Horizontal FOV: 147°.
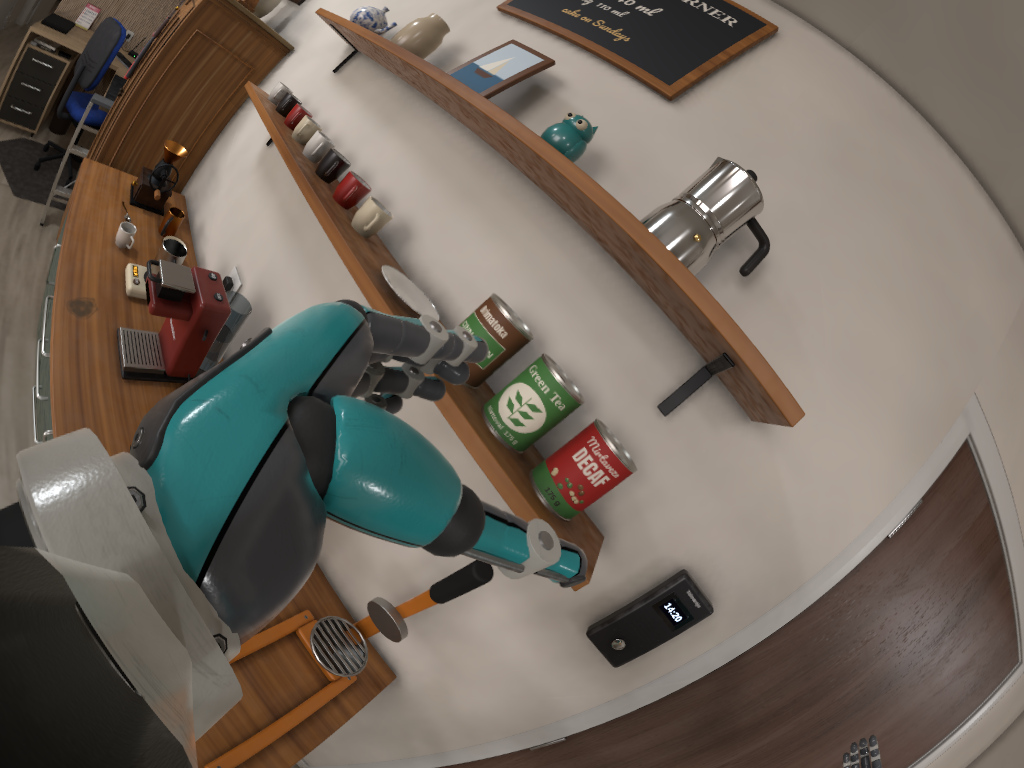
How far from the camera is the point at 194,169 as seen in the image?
1093mm

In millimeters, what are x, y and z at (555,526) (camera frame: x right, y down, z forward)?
(51, 167, 447)

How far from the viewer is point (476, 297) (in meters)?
0.656

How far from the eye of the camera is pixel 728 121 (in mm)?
526

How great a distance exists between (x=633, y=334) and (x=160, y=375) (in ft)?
3.199

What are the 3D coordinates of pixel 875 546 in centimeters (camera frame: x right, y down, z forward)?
(59.2, 26.5, 42.1)

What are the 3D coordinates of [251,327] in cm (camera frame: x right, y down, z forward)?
(-65.7, -14.2, 85.5)

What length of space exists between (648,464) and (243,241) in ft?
3.748

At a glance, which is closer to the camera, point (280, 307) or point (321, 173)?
point (321, 173)

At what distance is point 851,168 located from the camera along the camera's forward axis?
449mm

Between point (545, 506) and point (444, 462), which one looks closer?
point (444, 462)

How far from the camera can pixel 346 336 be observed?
72 millimetres

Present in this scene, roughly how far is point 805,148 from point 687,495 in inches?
24.85

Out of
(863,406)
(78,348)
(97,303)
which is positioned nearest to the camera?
(863,406)

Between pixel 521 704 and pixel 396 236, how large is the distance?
93.6cm

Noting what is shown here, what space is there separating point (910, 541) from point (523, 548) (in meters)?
0.793

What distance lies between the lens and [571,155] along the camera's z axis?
518 mm

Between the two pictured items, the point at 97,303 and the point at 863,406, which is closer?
the point at 863,406

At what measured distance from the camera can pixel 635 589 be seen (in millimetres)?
547

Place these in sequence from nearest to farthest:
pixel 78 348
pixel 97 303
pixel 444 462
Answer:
pixel 444 462, pixel 78 348, pixel 97 303

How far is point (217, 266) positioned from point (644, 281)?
1.172 metres

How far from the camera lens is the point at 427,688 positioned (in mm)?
654

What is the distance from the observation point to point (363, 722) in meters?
0.709
